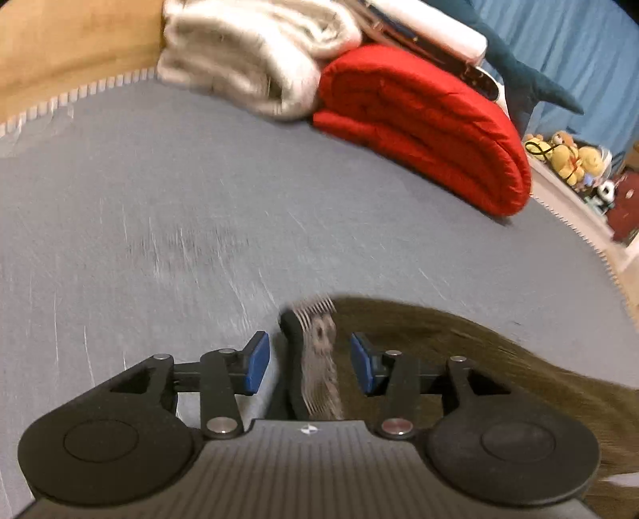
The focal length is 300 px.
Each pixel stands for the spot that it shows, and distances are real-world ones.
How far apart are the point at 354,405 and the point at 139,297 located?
215 millimetres

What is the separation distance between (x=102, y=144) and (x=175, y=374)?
524 mm

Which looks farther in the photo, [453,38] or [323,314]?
[453,38]

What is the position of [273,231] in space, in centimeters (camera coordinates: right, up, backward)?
(-4.8, 4.5, -36.9)

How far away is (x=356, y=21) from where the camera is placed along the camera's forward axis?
53.4 centimetres

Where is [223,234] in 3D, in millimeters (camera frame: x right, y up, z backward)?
(-105, 40, -341)

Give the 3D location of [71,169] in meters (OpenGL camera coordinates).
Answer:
(-0.385, 0.157, -0.341)

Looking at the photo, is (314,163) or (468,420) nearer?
(468,420)

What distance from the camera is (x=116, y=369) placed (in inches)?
7.77

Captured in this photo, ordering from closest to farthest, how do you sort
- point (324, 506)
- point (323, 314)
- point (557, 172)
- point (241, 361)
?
point (324, 506)
point (241, 361)
point (323, 314)
point (557, 172)

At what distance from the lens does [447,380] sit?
86mm

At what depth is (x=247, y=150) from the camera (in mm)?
505

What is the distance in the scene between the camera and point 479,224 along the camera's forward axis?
1.909 ft

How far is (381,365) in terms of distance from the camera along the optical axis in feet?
0.331

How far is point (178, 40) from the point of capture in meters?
0.579

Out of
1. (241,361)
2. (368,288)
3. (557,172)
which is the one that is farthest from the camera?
(557,172)

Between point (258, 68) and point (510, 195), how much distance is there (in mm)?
664

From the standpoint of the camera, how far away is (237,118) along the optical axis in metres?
0.600

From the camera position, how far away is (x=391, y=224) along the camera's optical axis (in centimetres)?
46.4

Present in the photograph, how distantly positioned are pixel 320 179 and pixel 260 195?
0.427ft

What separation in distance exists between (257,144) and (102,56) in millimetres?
562

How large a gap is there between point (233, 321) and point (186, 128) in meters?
0.443

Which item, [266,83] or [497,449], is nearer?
[497,449]
